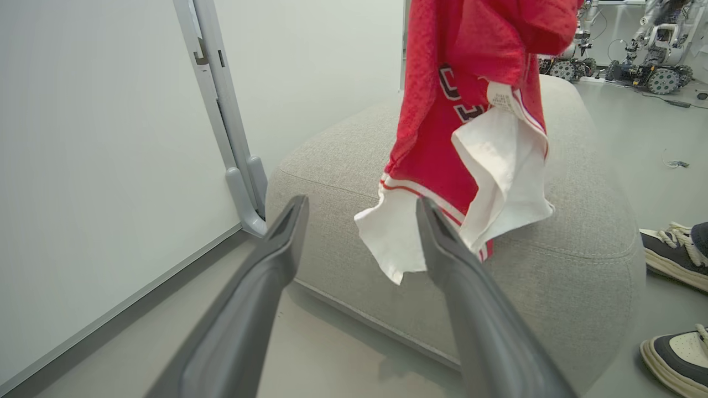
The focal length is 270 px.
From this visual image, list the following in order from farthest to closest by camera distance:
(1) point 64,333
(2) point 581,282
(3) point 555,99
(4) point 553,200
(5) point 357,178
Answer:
(3) point 555,99, (1) point 64,333, (5) point 357,178, (4) point 553,200, (2) point 581,282

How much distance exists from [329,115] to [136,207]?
63.0 centimetres

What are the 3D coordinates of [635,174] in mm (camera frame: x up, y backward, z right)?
(71, -1170, 1258)

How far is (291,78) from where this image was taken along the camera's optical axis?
2.515 feet

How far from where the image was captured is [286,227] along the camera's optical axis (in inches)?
3.54

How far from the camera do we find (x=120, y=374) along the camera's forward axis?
0.473 metres

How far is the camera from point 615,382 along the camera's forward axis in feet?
1.439

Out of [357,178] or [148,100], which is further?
[148,100]

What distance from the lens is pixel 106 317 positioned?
502 mm

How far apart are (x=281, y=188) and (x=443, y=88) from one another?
1.027 ft

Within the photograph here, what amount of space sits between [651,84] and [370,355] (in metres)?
3.556

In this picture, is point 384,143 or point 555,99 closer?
point 384,143

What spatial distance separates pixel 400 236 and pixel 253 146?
22.21 inches

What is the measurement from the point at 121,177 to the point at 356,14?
2.814 ft

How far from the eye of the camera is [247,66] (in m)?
0.642

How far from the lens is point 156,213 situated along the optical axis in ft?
1.779

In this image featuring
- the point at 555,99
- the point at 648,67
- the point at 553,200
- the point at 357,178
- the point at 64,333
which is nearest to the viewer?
the point at 553,200

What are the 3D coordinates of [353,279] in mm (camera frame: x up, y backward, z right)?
(-136, -412, -3)

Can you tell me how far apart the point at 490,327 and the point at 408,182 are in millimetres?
207

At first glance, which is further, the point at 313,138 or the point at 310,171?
the point at 313,138

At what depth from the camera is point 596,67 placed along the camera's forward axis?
2.826 m

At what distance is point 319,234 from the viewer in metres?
0.416

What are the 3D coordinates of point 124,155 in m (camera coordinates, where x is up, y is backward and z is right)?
(0.062, -0.472, -0.416)
